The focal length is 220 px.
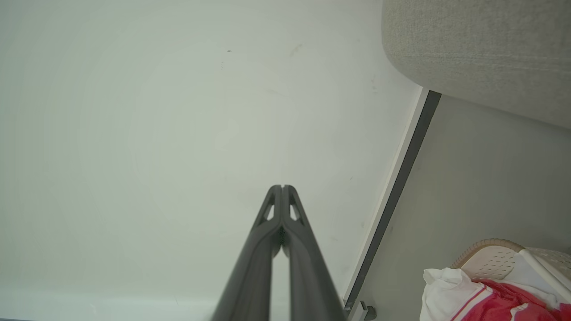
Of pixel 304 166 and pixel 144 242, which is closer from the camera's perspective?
pixel 304 166

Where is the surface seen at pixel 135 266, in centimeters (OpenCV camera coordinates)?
(-61.1, 36.9, 87.6)

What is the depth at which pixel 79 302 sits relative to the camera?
97.7 cm

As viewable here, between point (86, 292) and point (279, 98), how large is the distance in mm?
1205

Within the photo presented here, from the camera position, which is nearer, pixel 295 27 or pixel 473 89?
pixel 473 89

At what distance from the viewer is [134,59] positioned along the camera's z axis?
0.524 metres

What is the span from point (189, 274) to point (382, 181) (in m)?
0.857

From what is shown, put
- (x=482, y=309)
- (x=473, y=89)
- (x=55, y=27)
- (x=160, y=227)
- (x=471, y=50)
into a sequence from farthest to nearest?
(x=160, y=227) > (x=55, y=27) > (x=482, y=309) > (x=473, y=89) > (x=471, y=50)

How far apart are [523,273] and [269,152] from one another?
61.4 cm

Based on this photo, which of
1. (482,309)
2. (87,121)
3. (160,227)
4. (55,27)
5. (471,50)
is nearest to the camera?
(471,50)

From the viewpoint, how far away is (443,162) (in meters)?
0.603

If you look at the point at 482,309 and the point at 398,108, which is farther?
the point at 398,108

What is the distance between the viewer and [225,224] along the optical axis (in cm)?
79.9

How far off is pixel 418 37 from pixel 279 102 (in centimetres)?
39.4

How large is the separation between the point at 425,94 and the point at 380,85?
133 mm

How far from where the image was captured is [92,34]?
489mm

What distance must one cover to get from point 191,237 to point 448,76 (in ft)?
2.822

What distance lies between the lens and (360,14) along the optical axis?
1.666ft

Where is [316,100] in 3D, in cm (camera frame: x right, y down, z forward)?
(9.0, -21.2, 60.2)

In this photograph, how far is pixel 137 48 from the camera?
0.513 meters

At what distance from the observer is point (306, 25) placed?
51.4cm

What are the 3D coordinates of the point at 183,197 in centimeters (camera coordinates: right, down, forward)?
(-33.9, 6.8, 72.8)

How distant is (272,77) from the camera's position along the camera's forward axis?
22.31 inches
